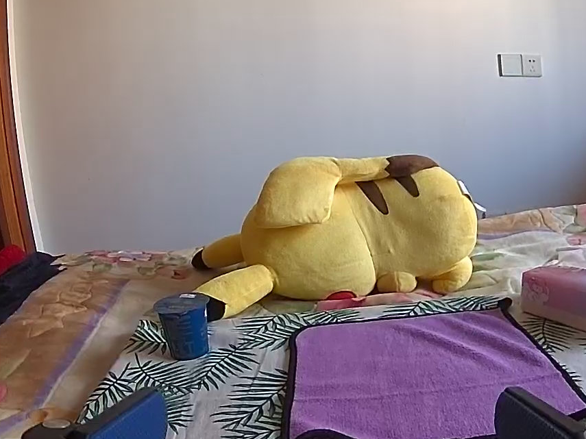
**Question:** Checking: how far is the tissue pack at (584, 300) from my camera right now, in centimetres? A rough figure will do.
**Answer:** 56 cm

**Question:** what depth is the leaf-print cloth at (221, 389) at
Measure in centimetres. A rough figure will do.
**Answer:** 51 cm

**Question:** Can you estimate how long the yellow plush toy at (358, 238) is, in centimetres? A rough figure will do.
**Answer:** 37 cm

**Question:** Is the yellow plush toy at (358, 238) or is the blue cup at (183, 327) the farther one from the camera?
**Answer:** The yellow plush toy

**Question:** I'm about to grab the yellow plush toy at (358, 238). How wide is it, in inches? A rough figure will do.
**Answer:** 8 in

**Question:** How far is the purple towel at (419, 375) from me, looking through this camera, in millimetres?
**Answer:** 505 mm

